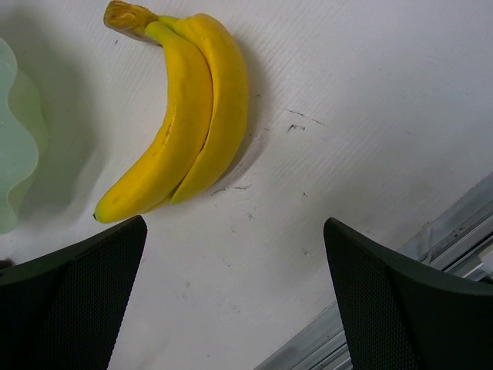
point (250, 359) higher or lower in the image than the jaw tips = lower
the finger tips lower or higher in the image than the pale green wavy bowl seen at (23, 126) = lower
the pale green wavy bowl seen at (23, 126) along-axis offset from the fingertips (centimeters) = 10.2
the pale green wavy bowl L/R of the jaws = left
